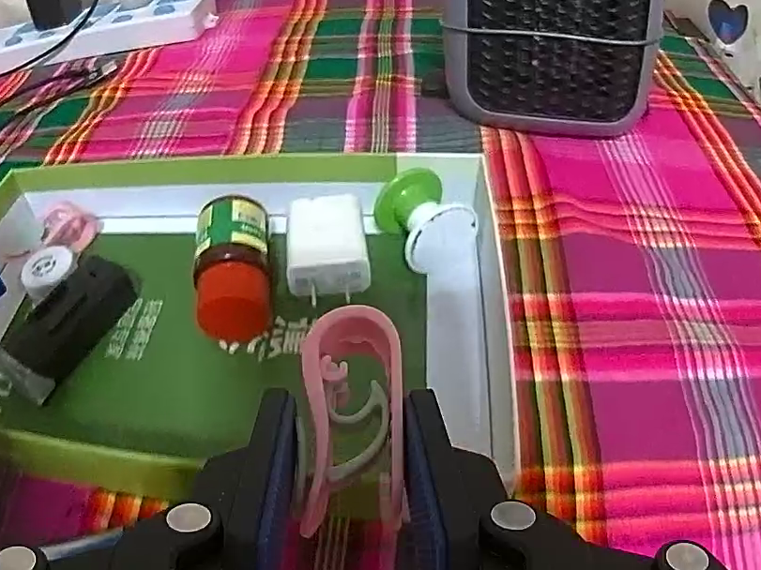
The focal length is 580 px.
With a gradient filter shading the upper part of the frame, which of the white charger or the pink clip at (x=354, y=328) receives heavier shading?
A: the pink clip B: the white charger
B
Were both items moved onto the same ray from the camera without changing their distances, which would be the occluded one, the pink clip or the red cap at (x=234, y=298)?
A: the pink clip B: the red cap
B
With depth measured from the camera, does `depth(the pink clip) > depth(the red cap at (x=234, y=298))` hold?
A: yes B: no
B
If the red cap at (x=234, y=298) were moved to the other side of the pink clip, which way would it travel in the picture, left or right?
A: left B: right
B
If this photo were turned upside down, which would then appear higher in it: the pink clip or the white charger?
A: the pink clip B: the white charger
A
